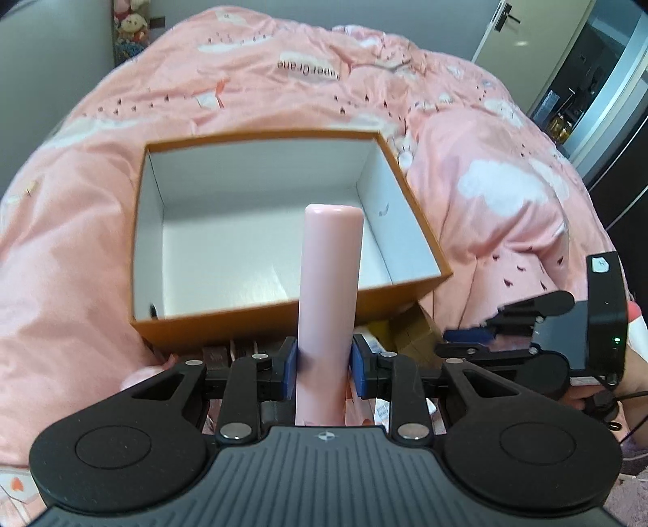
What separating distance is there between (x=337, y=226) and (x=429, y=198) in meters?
0.40

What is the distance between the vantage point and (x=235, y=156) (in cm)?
35.6

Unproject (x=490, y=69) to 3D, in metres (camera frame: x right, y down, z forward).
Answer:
(1.342, -1.652, 1.825)

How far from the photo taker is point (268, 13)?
1.44 m

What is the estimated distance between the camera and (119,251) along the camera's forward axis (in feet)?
0.85

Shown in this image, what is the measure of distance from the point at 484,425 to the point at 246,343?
27.4 cm

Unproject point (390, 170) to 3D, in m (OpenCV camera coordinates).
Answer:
(0.078, -0.123, 0.355)

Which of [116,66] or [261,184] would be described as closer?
[261,184]

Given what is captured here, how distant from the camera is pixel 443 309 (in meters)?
0.38

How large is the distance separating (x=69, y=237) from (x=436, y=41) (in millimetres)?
2439

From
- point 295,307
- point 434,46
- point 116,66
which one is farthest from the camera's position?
point 434,46

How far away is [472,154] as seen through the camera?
1.431ft

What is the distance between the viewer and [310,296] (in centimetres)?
12.9

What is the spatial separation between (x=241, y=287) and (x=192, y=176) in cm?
15.9

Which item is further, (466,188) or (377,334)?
(466,188)

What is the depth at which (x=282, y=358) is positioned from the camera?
113mm

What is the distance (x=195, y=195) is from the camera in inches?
15.20

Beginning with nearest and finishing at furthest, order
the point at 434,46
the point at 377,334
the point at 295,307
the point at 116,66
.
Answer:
the point at 295,307 < the point at 377,334 < the point at 116,66 < the point at 434,46

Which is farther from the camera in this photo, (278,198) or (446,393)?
(278,198)

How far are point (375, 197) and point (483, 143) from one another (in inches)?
9.35

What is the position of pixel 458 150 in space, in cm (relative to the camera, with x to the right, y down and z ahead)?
(22.5, -20.5, 45.9)

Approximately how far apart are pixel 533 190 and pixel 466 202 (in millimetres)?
117

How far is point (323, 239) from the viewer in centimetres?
12.6
